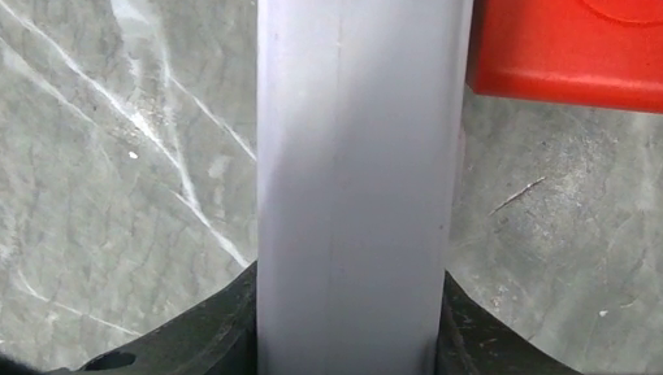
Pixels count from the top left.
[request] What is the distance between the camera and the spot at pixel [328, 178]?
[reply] About 8.1 cm.
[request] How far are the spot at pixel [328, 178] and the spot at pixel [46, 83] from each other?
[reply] About 14.7 cm.
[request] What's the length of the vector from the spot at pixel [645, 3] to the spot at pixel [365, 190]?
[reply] About 5.8 cm.
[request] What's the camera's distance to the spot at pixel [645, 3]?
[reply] About 9.0 cm.
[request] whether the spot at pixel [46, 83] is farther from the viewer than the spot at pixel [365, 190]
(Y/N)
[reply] Y.
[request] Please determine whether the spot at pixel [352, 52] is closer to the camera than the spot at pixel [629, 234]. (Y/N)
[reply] Y.
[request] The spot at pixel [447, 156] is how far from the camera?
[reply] About 8.1 cm.
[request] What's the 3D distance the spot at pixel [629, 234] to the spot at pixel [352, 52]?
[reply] About 13.6 cm.
